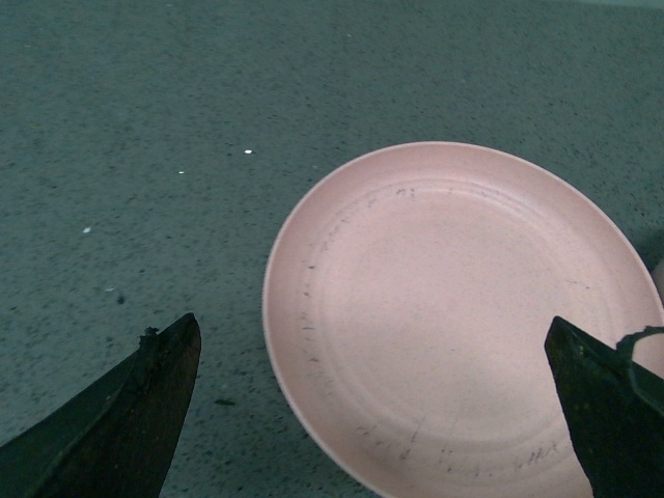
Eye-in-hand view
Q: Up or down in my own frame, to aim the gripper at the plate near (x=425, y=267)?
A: down
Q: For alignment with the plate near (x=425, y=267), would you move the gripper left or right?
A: right
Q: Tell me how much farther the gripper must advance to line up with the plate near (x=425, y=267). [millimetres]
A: 147
